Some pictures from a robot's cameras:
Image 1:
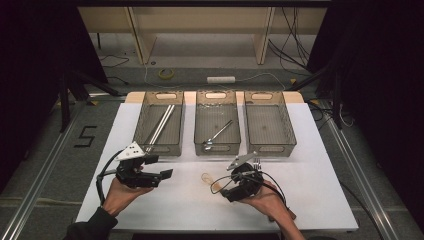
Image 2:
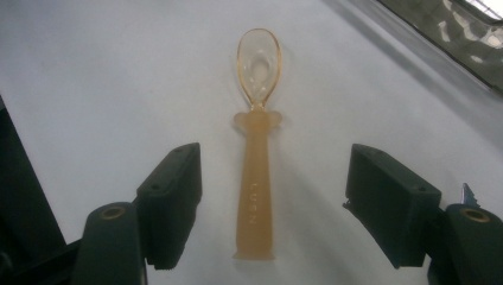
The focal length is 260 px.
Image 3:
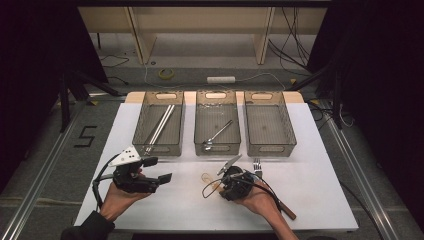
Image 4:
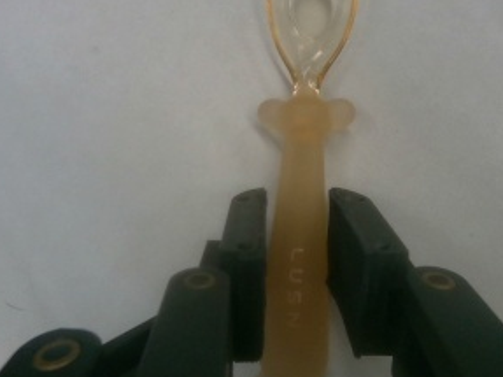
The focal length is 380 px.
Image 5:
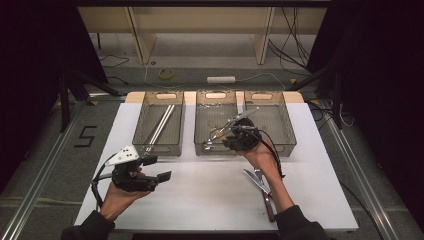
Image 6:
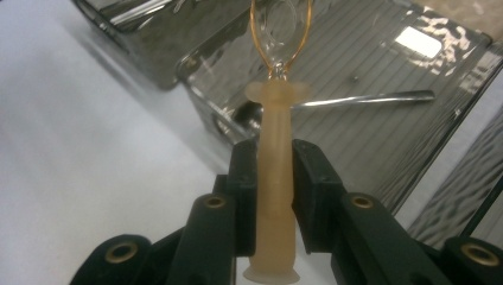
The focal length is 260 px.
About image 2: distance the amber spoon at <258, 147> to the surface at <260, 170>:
1.3 cm
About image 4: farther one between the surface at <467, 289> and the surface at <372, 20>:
the surface at <372, 20>
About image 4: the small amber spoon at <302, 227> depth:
8.7 cm
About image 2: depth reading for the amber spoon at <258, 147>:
14.3 cm
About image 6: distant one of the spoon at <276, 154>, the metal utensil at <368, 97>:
the metal utensil
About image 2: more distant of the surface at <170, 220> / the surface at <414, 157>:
the surface at <414, 157>
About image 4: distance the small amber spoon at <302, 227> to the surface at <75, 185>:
7.8 cm
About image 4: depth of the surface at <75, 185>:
12.4 cm
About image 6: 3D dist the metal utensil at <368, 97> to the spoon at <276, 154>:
18.6 cm
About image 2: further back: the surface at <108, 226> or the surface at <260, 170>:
the surface at <260, 170>
